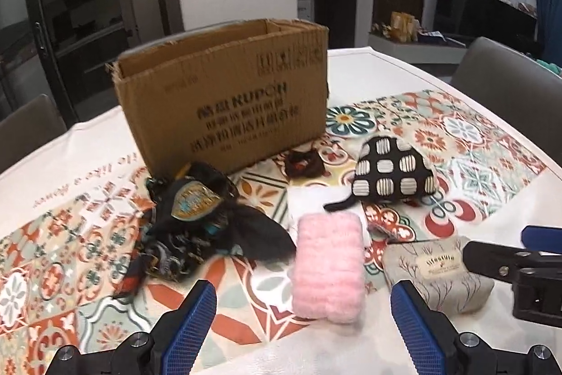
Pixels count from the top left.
Would recording the width of the pink fluffy roll in place of the width of the cardboard box at (232,95) underestimate or overestimate the true width of the cardboard box at (232,95)? underestimate
If the left arm grips the cardboard box at (232,95) across its width and the right arm grips the pink fluffy roll the same way, which arm's gripper is open narrower, right arm or left arm? right arm
Which side of the image, left or right, is farther from the dark patterned cloth at (391,171)? left
